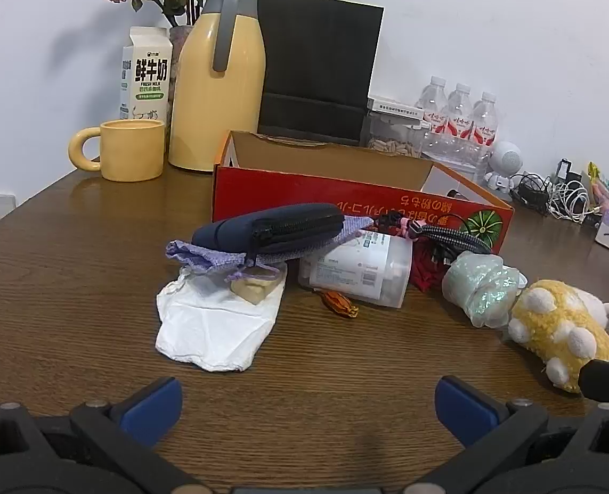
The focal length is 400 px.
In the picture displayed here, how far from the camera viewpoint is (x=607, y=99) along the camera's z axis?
0.79m

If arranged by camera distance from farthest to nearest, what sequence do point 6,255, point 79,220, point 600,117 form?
point 600,117 → point 79,220 → point 6,255

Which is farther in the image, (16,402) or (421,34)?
(421,34)

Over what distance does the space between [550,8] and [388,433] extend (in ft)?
3.36

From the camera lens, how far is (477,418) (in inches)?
4.01

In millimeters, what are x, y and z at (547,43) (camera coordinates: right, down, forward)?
(584, -510, 744)

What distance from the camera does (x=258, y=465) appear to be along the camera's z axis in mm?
163

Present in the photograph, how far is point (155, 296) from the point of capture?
0.28m

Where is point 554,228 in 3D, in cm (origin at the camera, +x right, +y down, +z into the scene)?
(50.8, -4.8, 69.6)

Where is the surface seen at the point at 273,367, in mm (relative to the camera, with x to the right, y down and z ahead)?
(-19, 71, 229)

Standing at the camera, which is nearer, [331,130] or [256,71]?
[256,71]

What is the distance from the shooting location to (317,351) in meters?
0.25

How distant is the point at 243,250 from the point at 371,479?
0.492 ft

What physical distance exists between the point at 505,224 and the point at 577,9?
0.80 meters

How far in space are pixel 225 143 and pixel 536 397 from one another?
1.347ft

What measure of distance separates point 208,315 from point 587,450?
22.0 cm

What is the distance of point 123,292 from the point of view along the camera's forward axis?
0.892 ft

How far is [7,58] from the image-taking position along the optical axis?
2.235 ft

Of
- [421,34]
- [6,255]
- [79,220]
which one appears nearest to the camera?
[6,255]

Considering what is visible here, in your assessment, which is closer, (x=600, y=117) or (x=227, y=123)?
(x=227, y=123)

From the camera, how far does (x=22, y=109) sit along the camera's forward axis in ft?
2.43

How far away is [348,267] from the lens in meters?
0.29

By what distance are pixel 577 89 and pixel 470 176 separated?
454 mm
